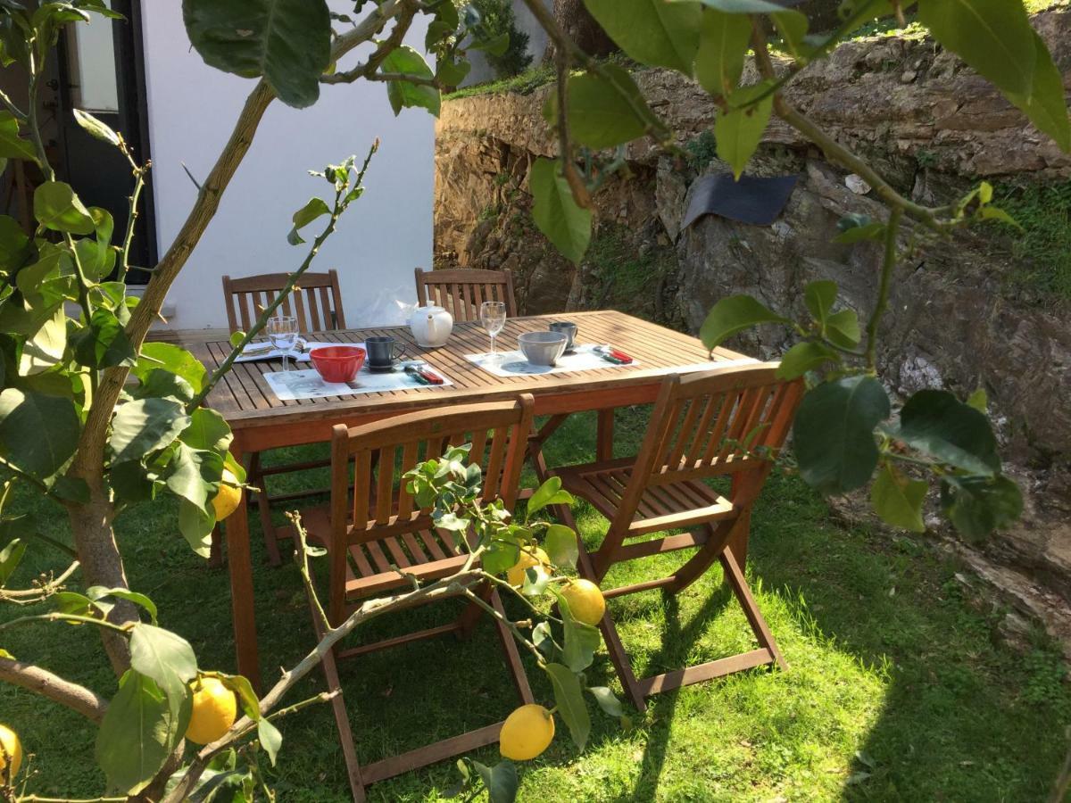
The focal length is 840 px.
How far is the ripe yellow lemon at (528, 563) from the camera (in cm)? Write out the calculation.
Edges: (506, 579), (547, 555)
Physical size ≈ 4.6 cm
Apparent size = √((547 − 506)² + (579 − 555)²) = 48 px
Depth = focal length × physical size / apparent size = 840 × 4.6 / 48 = 80.5 cm
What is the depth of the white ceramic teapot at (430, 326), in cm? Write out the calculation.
Edges: (408, 323), (453, 323)
Physical size ≈ 18.0 cm
Apparent size = 453 − 408 = 45 px
Depth = focal length × physical size / apparent size = 840 × 18.0 / 45 = 336.0 cm
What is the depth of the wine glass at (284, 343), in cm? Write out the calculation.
Edges: (274, 316), (287, 369)
Physical size ≈ 19.8 cm
Apparent size = √((287 − 274)² + (369 − 316)²) = 55 px
Depth = focal length × physical size / apparent size = 840 × 19.8 / 55 = 302.4 cm
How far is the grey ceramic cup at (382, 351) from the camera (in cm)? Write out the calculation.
Edges: (365, 349), (404, 349)
Physical size ≈ 13.5 cm
Apparent size = 404 − 365 = 39 px
Depth = focal length × physical size / apparent size = 840 × 13.5 / 39 = 290.8 cm
